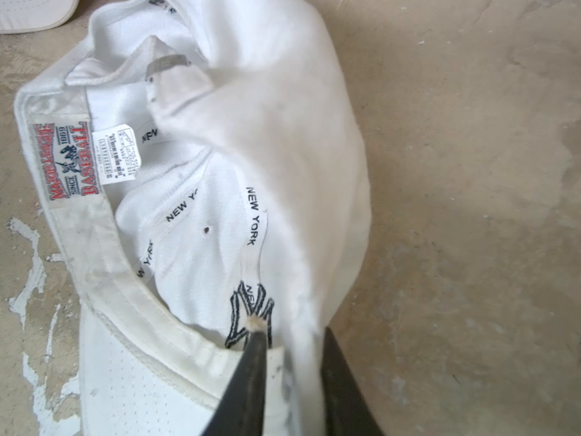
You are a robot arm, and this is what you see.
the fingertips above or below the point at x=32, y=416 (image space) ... Above.
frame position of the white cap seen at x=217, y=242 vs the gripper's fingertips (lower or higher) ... Higher.
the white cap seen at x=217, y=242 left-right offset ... Left by 4.2 cm.
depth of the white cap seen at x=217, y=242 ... 16.0 cm.
